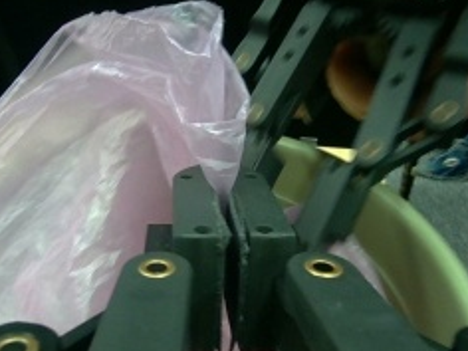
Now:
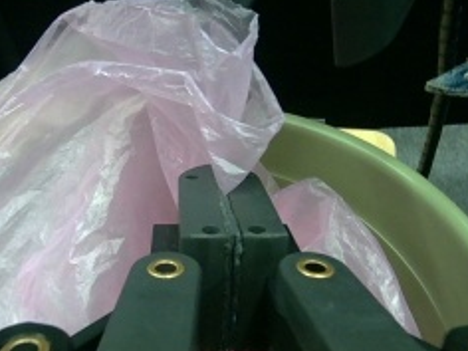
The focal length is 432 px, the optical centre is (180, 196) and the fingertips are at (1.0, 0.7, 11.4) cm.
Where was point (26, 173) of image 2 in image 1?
[21, 184]
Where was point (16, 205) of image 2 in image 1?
[11, 215]
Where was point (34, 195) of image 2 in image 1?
[28, 205]
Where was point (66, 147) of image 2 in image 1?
[60, 159]
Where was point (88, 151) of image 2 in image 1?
[83, 164]
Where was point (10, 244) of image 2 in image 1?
[7, 253]
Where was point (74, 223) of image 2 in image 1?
[71, 236]
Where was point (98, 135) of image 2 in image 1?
[93, 148]
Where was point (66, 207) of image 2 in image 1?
[62, 219]
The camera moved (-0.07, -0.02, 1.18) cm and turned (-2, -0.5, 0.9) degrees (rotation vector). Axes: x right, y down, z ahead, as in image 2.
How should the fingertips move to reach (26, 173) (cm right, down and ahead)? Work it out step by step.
In image 1: (21, 184)
Lens distortion: too large to triangulate
Estimated depth ≈ 15.4 cm
Right of the camera = (x - centre x) · depth / focal length = (26 - 180) · 15.4 / 432 = -5.5 cm
Down from the camera = (y - centre y) · depth / focal length = (173 - 196) · 15.4 / 432 = -0.8 cm
From the fingertips = (right, down, depth) - fingertips = (-5.5, -0.8, 15.4) - (1.0, 0.7, 11.4) = (-6.5, -1.5, 4.0) cm
Between the fingers? no
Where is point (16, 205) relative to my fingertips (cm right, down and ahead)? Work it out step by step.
In image 1: (11, 215)
Lens distortion: too large to triangulate
Estimated depth ≈ 15.2 cm
Right of the camera = (x - centre x) · depth / focal length = (16 - 180) · 15.2 / 432 = -5.8 cm
Down from the camera = (y - centre y) · depth / focal length = (205 - 196) · 15.2 / 432 = 0.3 cm
From the fingertips = (right, down, depth) - fingertips = (-5.8, 0.3, 15.2) - (1.0, 0.7, 11.4) = (-6.8, -0.4, 3.8) cm
Between the fingers? no
